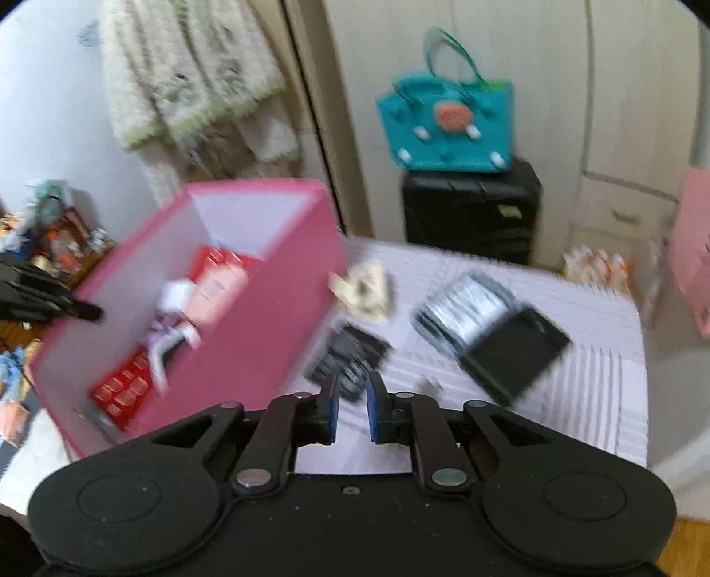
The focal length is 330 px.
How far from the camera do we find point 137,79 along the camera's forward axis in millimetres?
615

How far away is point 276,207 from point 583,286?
1.107ft

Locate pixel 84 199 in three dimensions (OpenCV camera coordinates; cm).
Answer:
(-118.5, -48.4, 105.7)

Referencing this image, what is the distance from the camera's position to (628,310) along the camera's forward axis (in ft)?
0.844

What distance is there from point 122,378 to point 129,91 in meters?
0.837

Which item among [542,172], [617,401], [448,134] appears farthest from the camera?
[542,172]

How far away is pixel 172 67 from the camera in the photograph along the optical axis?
0.668 m

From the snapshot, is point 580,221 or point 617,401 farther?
point 580,221

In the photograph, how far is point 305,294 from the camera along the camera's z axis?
288 millimetres

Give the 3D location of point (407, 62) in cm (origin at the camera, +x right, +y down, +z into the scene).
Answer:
(15.7, -67.1, 71.1)

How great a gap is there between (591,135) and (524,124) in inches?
7.79

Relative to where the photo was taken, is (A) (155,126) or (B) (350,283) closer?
(B) (350,283)

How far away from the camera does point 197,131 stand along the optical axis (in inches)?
33.17

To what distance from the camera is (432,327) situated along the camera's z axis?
281 millimetres

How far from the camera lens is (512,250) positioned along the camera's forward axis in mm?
782

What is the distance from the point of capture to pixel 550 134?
685 mm

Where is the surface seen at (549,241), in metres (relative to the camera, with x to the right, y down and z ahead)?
(0.654, -0.218, 0.929)

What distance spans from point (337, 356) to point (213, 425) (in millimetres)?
199

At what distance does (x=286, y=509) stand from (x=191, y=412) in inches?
6.56

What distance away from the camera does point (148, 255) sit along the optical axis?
0.334 metres

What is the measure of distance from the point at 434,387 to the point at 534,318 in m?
0.109

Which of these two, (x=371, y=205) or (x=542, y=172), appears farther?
(x=371, y=205)

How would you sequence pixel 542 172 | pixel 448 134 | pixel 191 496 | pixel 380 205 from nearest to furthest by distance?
pixel 191 496, pixel 448 134, pixel 542 172, pixel 380 205
